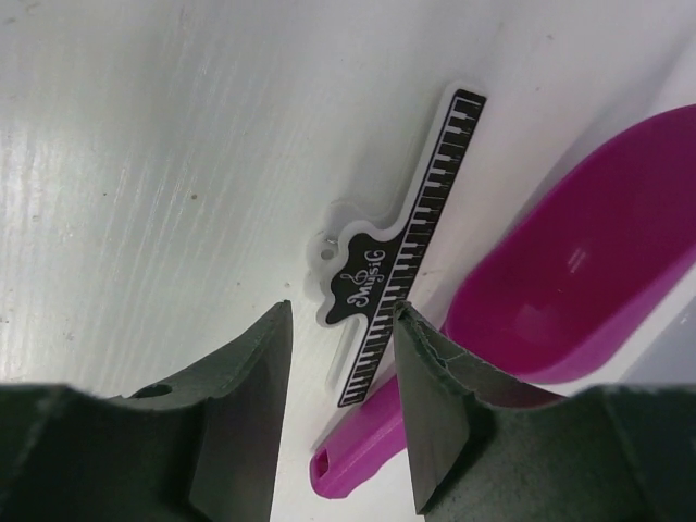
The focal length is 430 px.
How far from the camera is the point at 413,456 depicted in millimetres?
104

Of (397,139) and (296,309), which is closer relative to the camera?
(397,139)

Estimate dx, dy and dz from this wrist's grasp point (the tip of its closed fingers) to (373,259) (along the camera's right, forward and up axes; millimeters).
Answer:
(11, 7, 18)

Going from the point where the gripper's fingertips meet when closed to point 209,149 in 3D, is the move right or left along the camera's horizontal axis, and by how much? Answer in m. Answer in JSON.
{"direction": "left", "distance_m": 0.045}

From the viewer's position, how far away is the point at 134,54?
127 mm

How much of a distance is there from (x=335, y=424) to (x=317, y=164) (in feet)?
0.449

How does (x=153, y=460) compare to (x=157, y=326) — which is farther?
(x=157, y=326)

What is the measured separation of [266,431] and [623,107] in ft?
0.564

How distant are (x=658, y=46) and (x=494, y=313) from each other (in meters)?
0.114

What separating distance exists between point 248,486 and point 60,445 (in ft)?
0.181

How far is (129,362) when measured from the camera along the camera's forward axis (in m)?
0.180

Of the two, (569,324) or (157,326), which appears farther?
(157,326)

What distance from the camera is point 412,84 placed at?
14.5 cm

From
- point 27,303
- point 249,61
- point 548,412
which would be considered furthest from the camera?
point 27,303

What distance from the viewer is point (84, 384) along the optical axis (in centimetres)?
18.1

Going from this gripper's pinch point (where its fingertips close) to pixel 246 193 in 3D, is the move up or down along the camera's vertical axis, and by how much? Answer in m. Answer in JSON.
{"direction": "up", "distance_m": 0.042}

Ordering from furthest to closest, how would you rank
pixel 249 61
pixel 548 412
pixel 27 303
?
pixel 27 303 > pixel 249 61 > pixel 548 412

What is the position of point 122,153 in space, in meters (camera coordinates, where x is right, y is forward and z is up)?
(-0.075, 0.140, 0.036)

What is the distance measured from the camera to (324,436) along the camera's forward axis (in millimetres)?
223

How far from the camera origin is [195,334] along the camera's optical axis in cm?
17.8

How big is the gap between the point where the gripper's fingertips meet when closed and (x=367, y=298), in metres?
0.019

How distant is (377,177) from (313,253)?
3.9cm

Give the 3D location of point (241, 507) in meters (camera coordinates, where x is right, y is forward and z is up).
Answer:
(-0.020, 0.081, -0.047)

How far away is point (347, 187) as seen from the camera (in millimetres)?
159

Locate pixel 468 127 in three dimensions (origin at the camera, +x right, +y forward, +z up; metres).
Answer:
(0.043, 0.151, 0.048)

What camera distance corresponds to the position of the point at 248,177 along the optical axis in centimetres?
15.1

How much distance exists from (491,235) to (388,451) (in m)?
0.108
